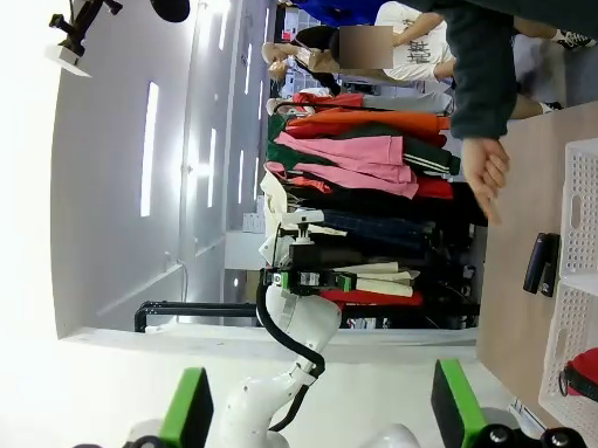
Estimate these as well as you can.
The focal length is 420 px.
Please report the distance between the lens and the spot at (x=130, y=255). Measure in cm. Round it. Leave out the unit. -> 269
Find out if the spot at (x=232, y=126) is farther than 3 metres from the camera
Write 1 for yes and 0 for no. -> 1
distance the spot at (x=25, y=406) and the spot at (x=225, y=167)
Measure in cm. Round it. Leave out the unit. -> 367
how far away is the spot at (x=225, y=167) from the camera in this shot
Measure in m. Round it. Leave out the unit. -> 5.02
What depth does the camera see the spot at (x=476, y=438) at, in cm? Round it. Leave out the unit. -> 9
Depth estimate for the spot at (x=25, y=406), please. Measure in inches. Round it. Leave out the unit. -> 70
